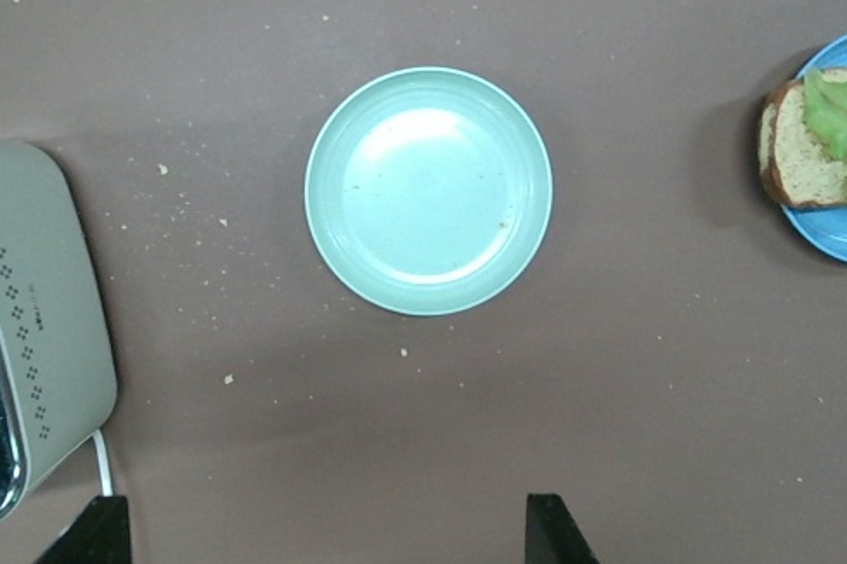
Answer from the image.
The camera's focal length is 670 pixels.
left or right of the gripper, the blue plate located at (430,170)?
Right.
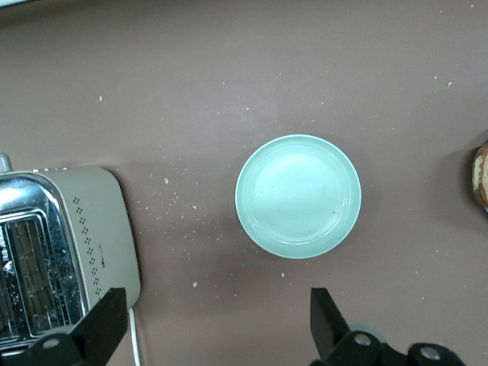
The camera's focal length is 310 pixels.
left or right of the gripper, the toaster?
Left.
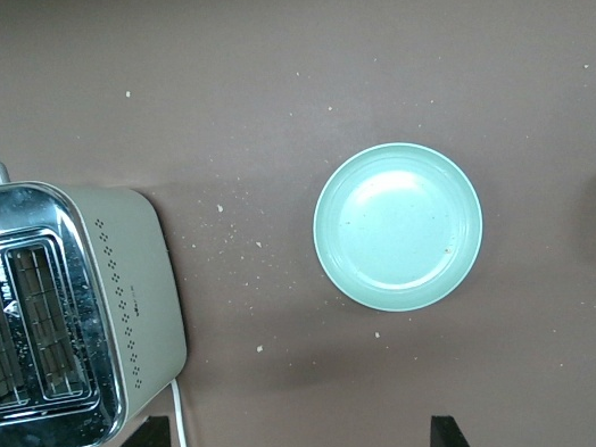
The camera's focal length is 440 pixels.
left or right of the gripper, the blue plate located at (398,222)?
Right.
